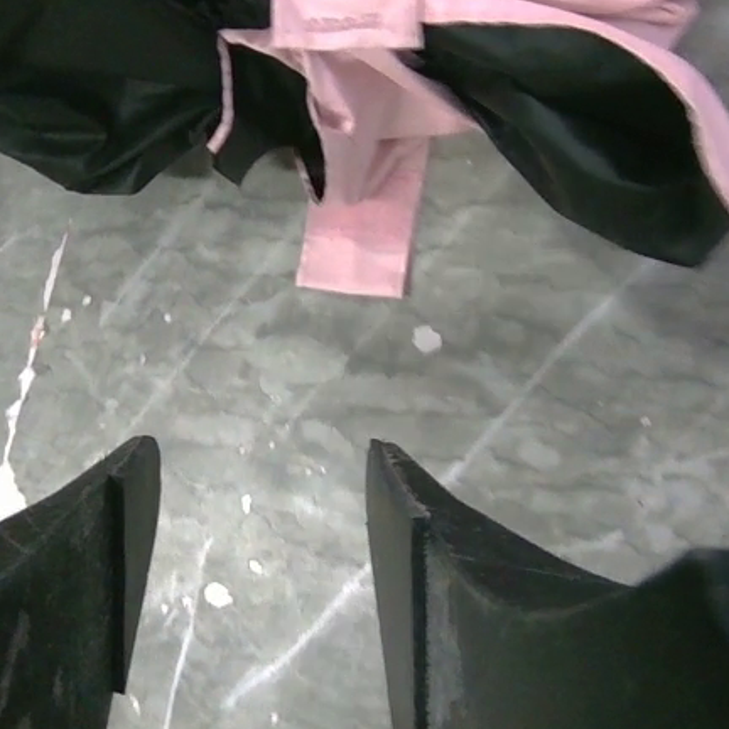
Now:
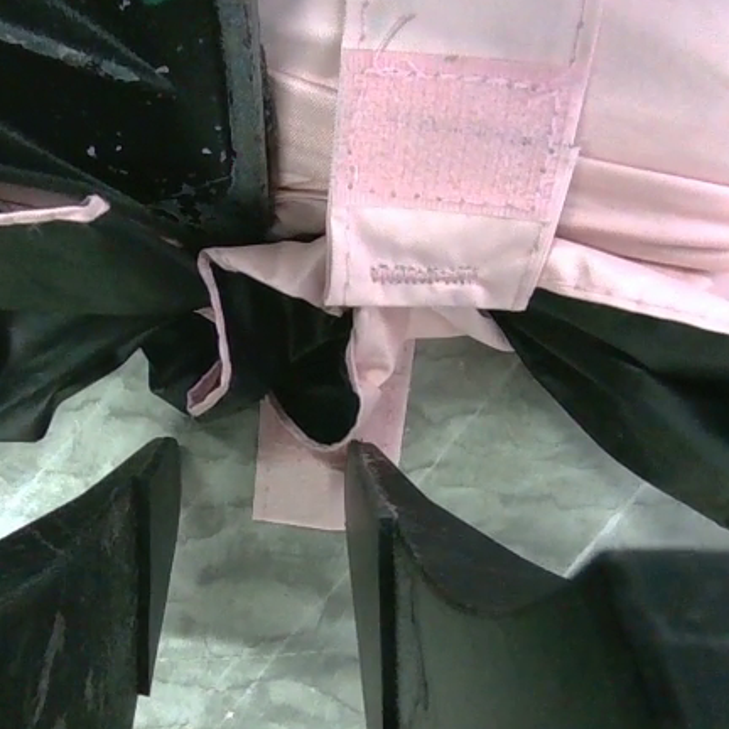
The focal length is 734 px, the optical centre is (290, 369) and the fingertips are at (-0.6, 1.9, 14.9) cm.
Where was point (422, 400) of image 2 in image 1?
[434, 193]
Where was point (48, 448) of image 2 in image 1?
[163, 231]
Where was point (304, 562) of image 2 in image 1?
[334, 324]
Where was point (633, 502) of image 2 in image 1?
[623, 285]
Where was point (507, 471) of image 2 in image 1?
[507, 255]
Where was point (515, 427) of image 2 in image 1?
[514, 217]
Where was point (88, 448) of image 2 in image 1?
[189, 232]
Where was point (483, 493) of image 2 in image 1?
[483, 273]
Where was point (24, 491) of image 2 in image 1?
[147, 263]
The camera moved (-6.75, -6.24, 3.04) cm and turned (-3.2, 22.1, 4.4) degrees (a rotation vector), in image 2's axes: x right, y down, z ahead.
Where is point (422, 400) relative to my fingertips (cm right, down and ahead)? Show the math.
In image 1: (434, 193)
Lens distortion: small
Without the rotation = (434, 193) rotated by (3.2, -22.1, -4.4) degrees = (132, 148)
Disparity in x = 132 − 422 = -290 px
Pixels from centre = 132 − 290 = -158 px
Depth = (focal length × move right − pixels from centre × move ahead) ÷ disparity = (734 × (-6.75) − (-158) × 3.04) ÷ (-290) = (-4954.5 − (-480.32)) ÷ (-290) = -4474.18 ÷ (-290) = 15.4 cm
Right of the camera = (x − centre x) × depth ÷ focal length = (422 − 290) × 15.4 ÷ 734 = 2.8 cm
Down from the camera = (y − centre y) × depth ÷ focal length = (400 − 369) × 15.4 ÷ 734 = 0.7 cm
From the fingertips = (right, down, depth) − fingertips = (2.8, 0.7, 15.4) − (-0.6, 1.9, 14.9) = (3.4, -1.2, 0.5) cm
Between the fingers? maybe
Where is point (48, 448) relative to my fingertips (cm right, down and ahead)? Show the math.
In image 1: (163, 231)
Lens distortion: small
Without the rotation = (163, 231) rotated by (3.2, -22.1, -4.4) degrees = (-186, 185)
Disparity in y = 185 − 448 = -263 px
Pixels from centre = 185 − 369 = -184 px
Depth = (focal length × move down − pixels from centre × move ahead) ÷ disparity = (734 × (-6.24) − (-184) × 3.04) ÷ (-263) = (-4580.16 − (-559.36)) ÷ (-263) = -4020.8 ÷ (-263) = 15.3 cm
Right of the camera = (x − centre x) × depth ÷ focal length = (48 − 290) × 15.3 ÷ 734 = -5.0 cm
Down from the camera = (y − centre y) × depth ÷ focal length = (448 − 369) × 15.3 ÷ 734 = 1.6 cm
From the fingertips = (right, down, depth) − fingertips = (-5.0, 1.6, 15.3) − (-0.6, 1.9, 14.9) = (-4.4, -0.3, 0.4) cm
Between the fingers? maybe
